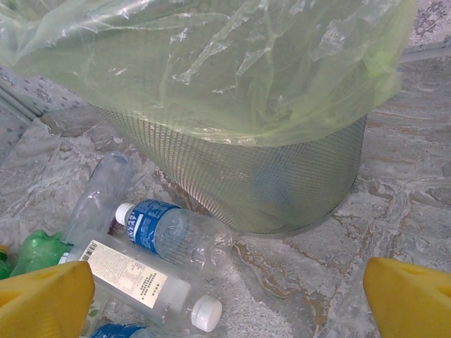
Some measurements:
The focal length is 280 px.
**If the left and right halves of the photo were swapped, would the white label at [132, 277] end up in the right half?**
Yes

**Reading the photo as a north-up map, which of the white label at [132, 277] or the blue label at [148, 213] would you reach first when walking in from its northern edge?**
The blue label

